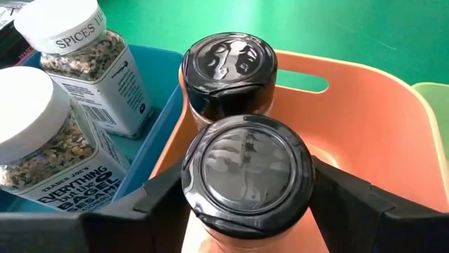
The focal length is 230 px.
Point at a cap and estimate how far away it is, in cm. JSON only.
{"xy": [248, 172], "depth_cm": 7.4}
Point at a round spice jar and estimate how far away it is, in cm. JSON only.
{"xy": [64, 165], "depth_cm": 11.3}
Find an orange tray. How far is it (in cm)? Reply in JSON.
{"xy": [363, 122], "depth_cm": 16.0}
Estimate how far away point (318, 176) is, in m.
0.087
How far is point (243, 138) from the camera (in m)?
0.080
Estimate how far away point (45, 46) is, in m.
0.128
